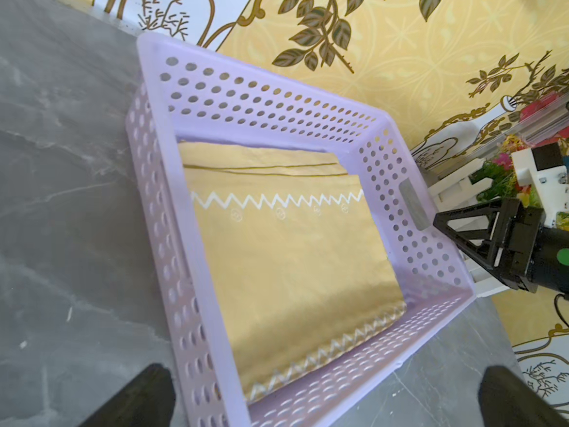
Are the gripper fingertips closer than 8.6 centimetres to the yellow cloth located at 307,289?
No.
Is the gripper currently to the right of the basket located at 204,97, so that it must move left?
Yes.
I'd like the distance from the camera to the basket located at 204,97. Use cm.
29 centimetres.
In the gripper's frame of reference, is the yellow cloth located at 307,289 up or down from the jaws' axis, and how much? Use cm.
Down by 12 centimetres.
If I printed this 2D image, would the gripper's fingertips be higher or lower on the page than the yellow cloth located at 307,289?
Lower.
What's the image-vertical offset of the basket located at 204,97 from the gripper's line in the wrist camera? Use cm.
Up by 3 centimetres.
